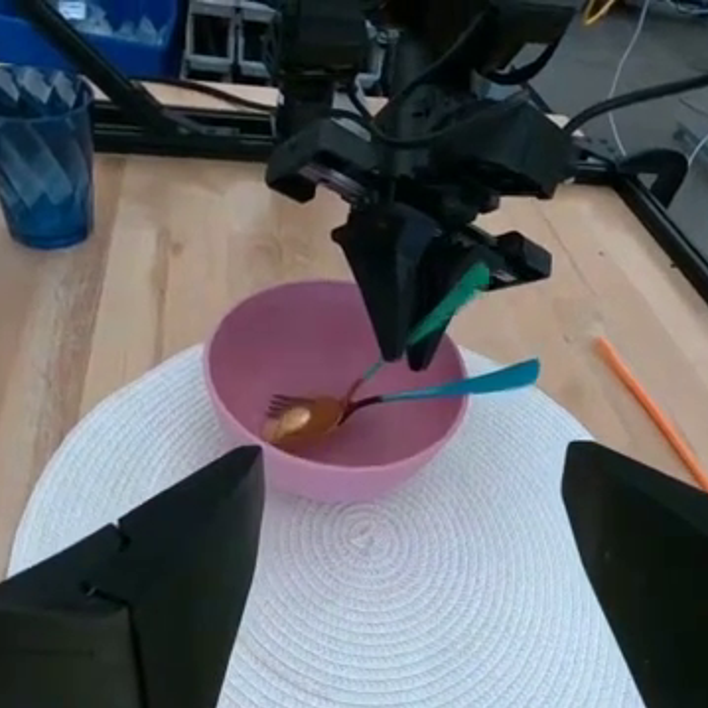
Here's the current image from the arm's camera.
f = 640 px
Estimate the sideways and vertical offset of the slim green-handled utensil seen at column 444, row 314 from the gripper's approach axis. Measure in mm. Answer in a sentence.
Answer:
The alignment correction needed for the slim green-handled utensil seen at column 444, row 314 in the gripper's own frame is 39 millimeters to the right and 42 millimeters down.
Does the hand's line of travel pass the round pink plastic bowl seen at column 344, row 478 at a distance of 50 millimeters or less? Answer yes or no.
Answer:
No.
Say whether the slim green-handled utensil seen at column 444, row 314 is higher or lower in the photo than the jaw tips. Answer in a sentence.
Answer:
In the photo, the slim green-handled utensil seen at column 444, row 314 appears higher than the jaw tips.
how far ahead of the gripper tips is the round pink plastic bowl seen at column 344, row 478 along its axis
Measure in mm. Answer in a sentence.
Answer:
Moving straight along its axis, the tool tip reaches the level of the round pink plastic bowl seen at column 344, row 478 after 182 millimeters.
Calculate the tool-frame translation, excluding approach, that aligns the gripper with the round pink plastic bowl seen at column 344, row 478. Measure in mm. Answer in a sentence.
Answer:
To center the round pink plastic bowl seen at column 344, row 478 on the tool axis, the gripper moves 14 millimeters to the left and 112 millimeters down.
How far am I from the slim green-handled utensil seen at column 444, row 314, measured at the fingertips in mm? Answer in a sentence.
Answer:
The distance from the fingertips to the slim green-handled utensil seen at column 444, row 314 is 238 millimeters.
